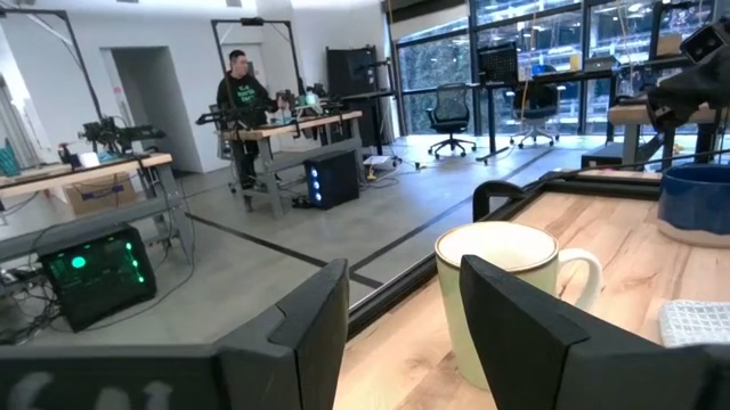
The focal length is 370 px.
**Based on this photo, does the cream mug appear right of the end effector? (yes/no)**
Yes

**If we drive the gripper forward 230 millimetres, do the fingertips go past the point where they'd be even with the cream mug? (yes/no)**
Yes

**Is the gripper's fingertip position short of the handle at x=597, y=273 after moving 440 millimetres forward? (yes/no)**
No

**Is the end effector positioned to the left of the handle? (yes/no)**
Yes

